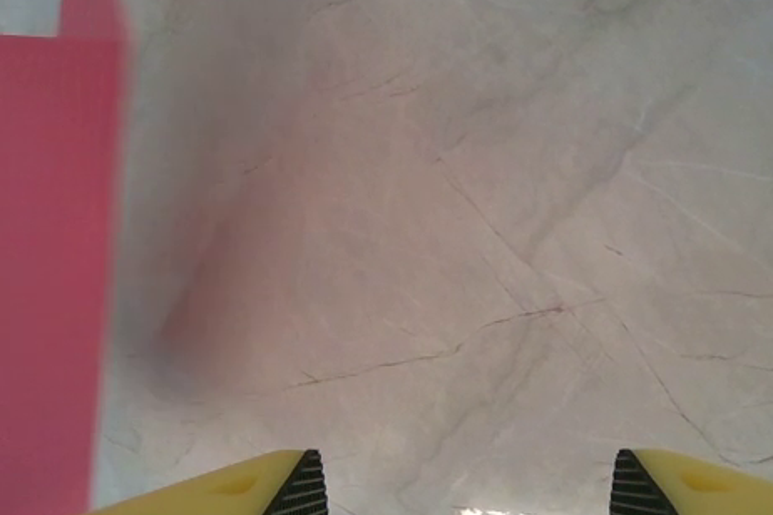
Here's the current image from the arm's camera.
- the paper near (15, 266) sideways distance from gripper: left: 123 millimeters
